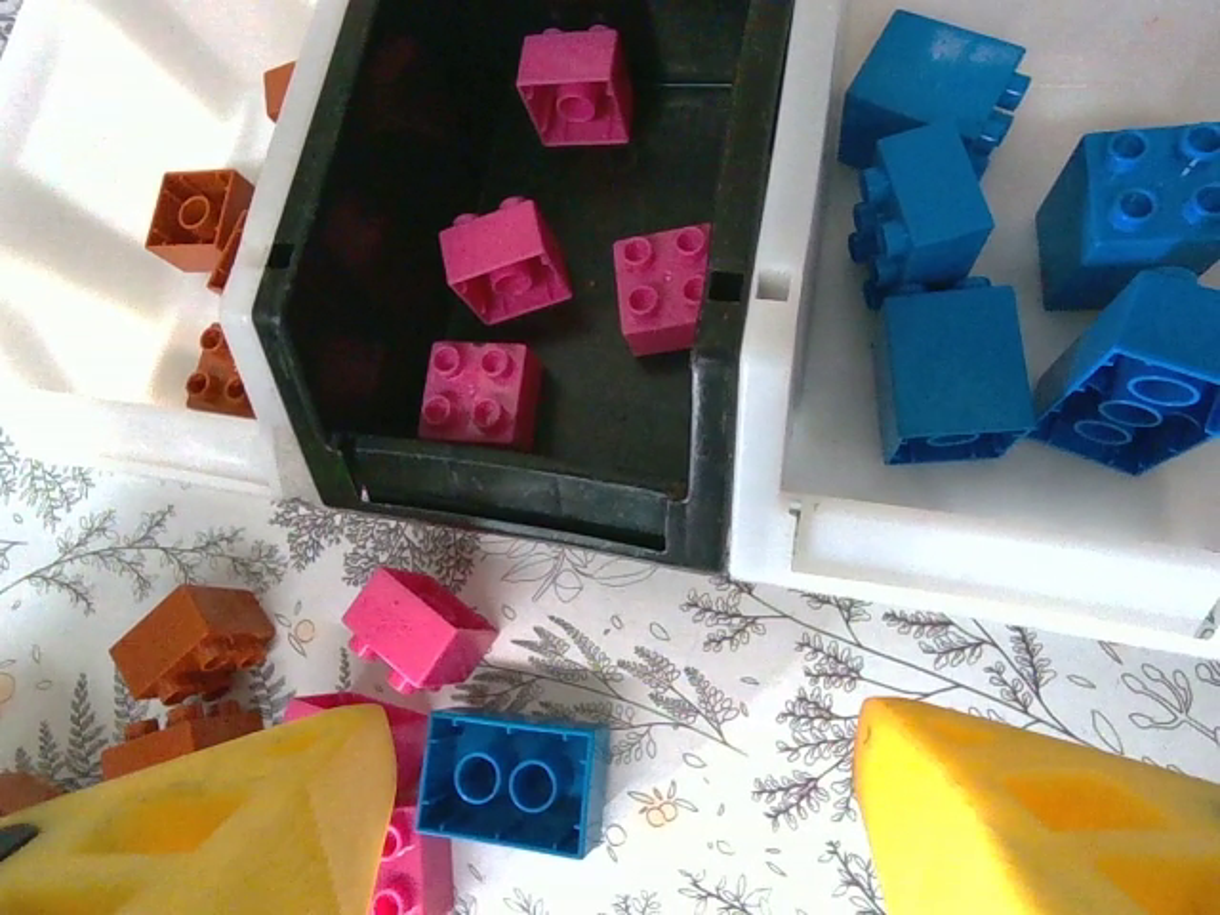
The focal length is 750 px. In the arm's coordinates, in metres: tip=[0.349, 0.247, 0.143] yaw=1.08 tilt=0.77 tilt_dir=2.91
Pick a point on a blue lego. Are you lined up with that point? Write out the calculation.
Blue lego: pixel (509, 780)
Spot straight below the gripper: (728, 708)
Error right in the picture ≈ -0.055 m
Error up in the picture ≈ -0.017 m
Picture right, in the arm's axes = (cos(yaw), sin(yaw)) = (cos(1.08), sin(1.08)) = (0.471, 0.882)
Picture up, in the arm's axes = (-sin(yaw), cos(yaw)) = (-0.882, 0.471)
Move = error right × picture right + error up × picture up = -0.055 × (0.471, 0.882) + (-0.017) × (-0.882, 0.471) = (-0.011, -0.057) m
Goal = tip + move = (0.349, 0.247) + (-0.011, -0.057) = (0.338, 0.190) m
Distance to move = √((-0.011)² + (-0.057)²) = 0.058 m
Lined up (within 0.02 m)? 0.058 ≥ 0.02, so no
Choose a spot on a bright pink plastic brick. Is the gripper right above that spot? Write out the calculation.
Bright pink plastic brick: pixel (658, 267)
Spot straight below the gripper: (728, 708)
Error right in the picture ≈ -0.010 m
Error up in the picture ≈ 0.127 m
Picture right, in the arm's axes = (cos(yaw), sin(yaw)) = (cos(1.08), sin(1.08)) = (0.471, 0.882)
Picture up, in the arm's axes = (-sin(yaw), cos(yaw)) = (-0.882, 0.471)
Move = error right × picture right + error up × picture up = -0.010 × (0.471, 0.882) + 0.127 × (-0.882, 0.471) = (-0.117, 0.051) m
Goal = tip + move = (0.349, 0.247) + (-0.117, 0.051) = (0.232, 0.298) m
Distance to move = √((-0.117)² + 0.051²) = 0.128 m
Lined up (within 0.02 m)? 0.128 ≥ 0.02, so no
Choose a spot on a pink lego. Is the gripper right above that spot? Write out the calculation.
Pink lego: pixel (502, 256)
Spot straight below the gripper: (728, 708)
Error right in the picture ≈ -0.055 m
Error up in the picture ≈ 0.130 m
Picture right, in the arm's axes = (cos(yaw), sin(yaw)) = (cos(1.08), sin(1.08)) = (0.471, 0.882)
Picture up, in the arm's axes = (-sin(yaw), cos(yaw)) = (-0.882, 0.471)
Move = error right × picture right + error up × picture up = -0.055 × (0.471, 0.882) + 0.130 × (-0.882, 0.471) = (-0.141, 0.013) m
Goal = tip + move = (0.349, 0.247) + (-0.141, 0.013) = (0.208, 0.260) m
Distance to move = √((-0.141)² + 0.013²) = 0.142 m
Lined up (within 0.02 m)? 0.142 ≥ 0.02, so no
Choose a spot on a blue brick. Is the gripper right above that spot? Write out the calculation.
Blue brick: pixel (1129, 399)
Spot straight below the gripper: (728, 708)
Error right in the picture ≈ 0.099 m
Error up in the picture ≈ 0.067 m
Picture right, in the arm's axes = (cos(yaw), sin(yaw)) = (cos(1.08), sin(1.08)) = (0.471, 0.882)
Picture up, in the arm's axes = (-sin(yaw), cos(yaw)) = (-0.882, 0.471)
Move = error right × picture right + error up × picture up = 0.099 × (0.471, 0.882) + 0.067 × (-0.882, 0.471) = (-0.012, 0.119) m
Goal = tip + move = (0.349, 0.247) + (-0.012, 0.119) = (0.337, 0.366) m
Distance to move = √((-0.012)² + 0.119²) = 0.120 m
Lined up (within 0.02 m)? 0.120 ≥ 0.02, so no
